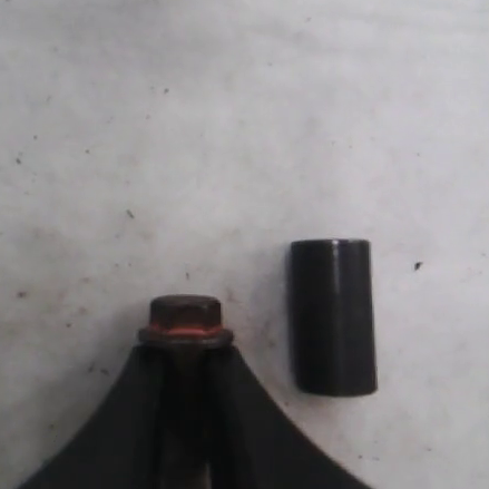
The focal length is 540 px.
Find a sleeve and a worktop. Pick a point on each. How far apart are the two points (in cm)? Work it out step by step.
Sleeve: pixel (332, 315), depth ≈ 11.8 cm
Worktop: pixel (164, 126), depth ≈ 12.7 cm
Difference across the image ≈ 5.6 cm
Depth difference = 12.7 − 11.8 = 0.9 cm
Total distance = √(difference across the image² + depth difference²) = √(5.6² + 0.9²) = 5.7 cm
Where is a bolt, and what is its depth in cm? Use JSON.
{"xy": [185, 318], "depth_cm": 11.0}
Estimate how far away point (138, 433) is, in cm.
8.1
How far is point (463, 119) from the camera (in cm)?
14.4
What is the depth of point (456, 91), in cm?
14.4
